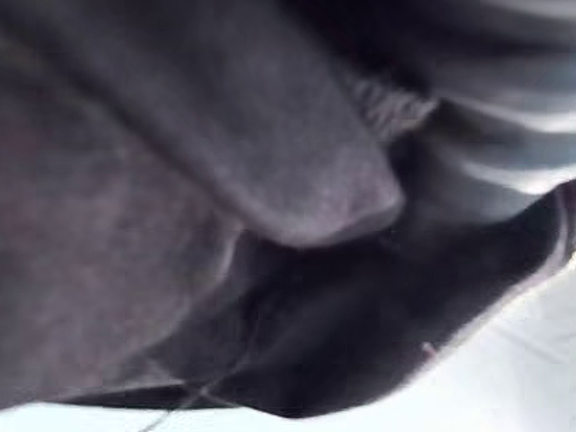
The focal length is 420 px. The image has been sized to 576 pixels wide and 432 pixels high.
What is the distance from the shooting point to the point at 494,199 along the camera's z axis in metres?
0.069

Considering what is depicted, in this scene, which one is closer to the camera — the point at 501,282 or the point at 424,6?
the point at 424,6

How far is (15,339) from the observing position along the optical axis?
7.8cm

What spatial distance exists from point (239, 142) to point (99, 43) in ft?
0.069

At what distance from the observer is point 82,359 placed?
82 millimetres

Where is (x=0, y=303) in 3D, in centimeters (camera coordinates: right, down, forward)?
(-4.8, 1.5, 7.3)

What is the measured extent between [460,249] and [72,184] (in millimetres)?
67

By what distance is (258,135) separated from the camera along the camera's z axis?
6.1 cm

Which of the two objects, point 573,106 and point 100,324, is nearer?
point 573,106

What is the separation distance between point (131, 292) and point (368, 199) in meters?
0.046

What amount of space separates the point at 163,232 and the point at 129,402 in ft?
0.359

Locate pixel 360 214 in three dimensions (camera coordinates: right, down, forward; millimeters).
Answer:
(12, 0, 67)

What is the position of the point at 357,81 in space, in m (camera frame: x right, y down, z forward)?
(0.010, -0.020, 0.061)

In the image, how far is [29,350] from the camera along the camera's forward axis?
7.9cm

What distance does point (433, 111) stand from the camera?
6.2 centimetres

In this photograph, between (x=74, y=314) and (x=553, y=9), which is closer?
(x=553, y=9)

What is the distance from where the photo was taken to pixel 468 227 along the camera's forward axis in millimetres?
77

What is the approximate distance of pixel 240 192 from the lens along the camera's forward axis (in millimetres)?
62

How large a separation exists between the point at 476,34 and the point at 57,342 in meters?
0.085

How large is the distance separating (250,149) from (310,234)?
0.016 metres

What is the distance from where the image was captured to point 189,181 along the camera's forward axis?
0.067 m
